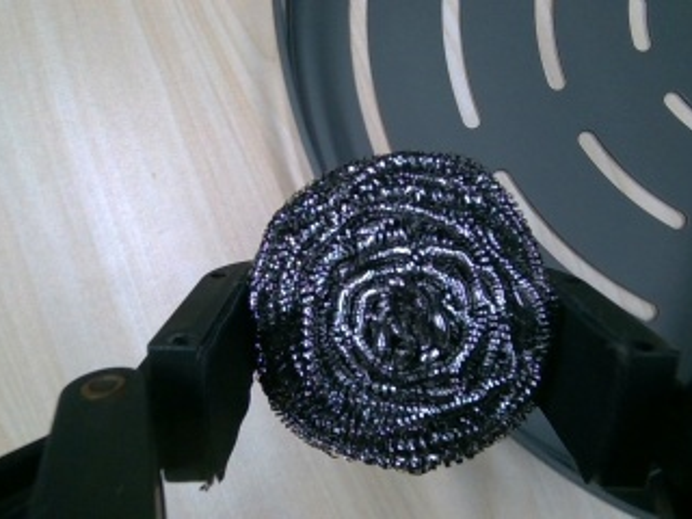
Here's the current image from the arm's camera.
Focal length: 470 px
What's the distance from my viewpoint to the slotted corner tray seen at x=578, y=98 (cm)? 20.0 centimetres
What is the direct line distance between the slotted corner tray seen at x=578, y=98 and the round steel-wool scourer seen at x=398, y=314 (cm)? 17.6 centimetres
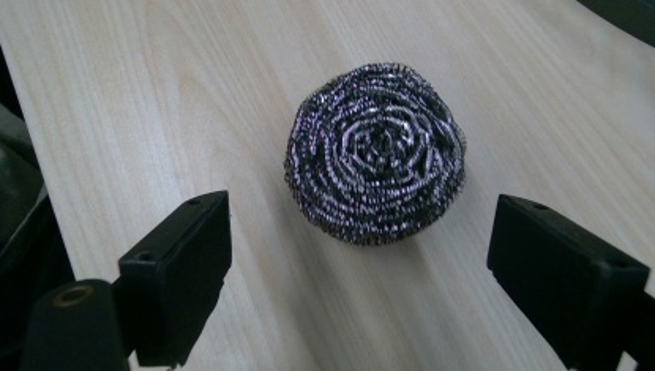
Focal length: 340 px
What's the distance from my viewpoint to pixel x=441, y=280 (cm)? 13.3 centimetres
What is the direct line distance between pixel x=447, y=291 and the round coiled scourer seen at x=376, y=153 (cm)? 6.4 centimetres
